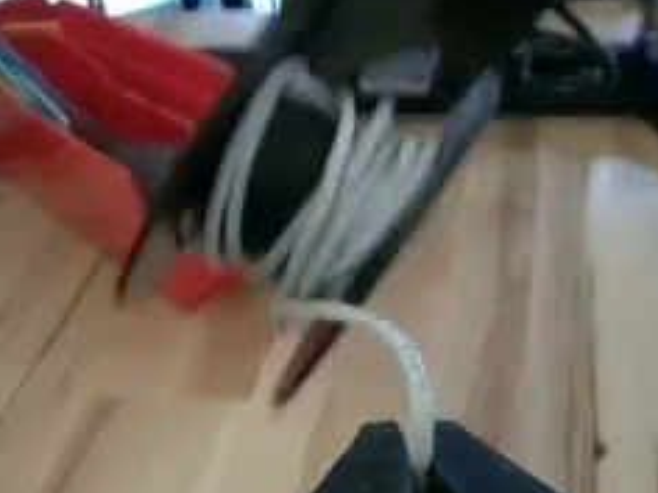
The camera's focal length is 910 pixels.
(1) Tell me how far into the scene the spot at (294, 271) sits, measured from the camera. I need it in centimeters.
Solution: 15.4
(2) How far away does the spot at (282, 179) sit from the point where this was shot? I need it in centimeters.
Solution: 15.4
(3) Which is the more faraway one, the spot at (519, 84) or the spot at (154, 168)?
Solution: spot at (519, 84)
(4) Need the closer of the spot at (151, 304) and the spot at (185, 483) to the camera.
Solution: spot at (185, 483)
(5) How distant is the spot at (185, 483) from the spot at (154, 168)? I need it in centimeters.
Solution: 19.6
